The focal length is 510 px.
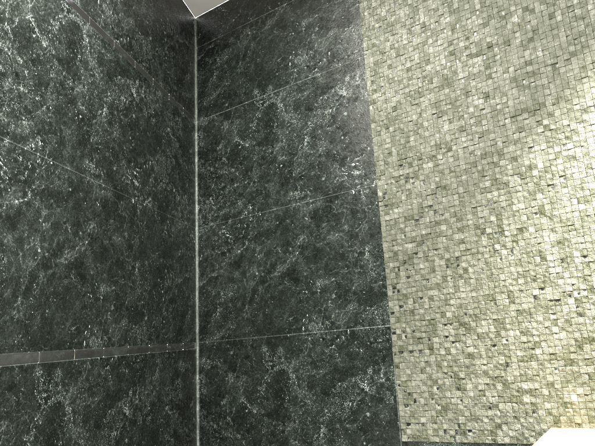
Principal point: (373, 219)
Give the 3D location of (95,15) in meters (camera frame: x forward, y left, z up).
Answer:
(1.80, 0.98, 0.72)

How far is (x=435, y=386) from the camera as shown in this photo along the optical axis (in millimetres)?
1760

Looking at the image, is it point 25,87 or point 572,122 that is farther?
point 572,122

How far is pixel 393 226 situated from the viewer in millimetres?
1936

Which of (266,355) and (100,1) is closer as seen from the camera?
(100,1)

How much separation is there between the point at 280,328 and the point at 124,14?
4.62 feet

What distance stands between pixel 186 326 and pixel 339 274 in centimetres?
80

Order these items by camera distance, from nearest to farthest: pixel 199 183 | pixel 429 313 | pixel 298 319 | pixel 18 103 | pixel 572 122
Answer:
pixel 18 103, pixel 572 122, pixel 429 313, pixel 298 319, pixel 199 183

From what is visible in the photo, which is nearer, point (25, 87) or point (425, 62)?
point (25, 87)

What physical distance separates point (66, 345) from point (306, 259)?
0.91 meters

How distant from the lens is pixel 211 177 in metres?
2.51

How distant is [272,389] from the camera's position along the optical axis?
212cm

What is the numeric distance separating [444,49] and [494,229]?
727mm

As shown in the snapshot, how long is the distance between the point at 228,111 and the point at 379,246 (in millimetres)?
1125

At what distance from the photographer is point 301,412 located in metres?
2.03

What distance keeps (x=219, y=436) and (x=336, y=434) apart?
628 mm

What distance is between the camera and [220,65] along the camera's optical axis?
2.60 meters

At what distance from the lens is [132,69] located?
2027 millimetres

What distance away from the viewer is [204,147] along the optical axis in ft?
8.42

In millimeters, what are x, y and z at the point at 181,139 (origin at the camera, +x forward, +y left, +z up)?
(2431, 919, 381)

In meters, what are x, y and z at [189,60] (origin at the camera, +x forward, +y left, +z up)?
(2.63, 0.95, 0.82)

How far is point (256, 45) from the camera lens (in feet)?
8.14

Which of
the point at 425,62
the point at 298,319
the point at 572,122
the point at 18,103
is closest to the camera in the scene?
the point at 18,103
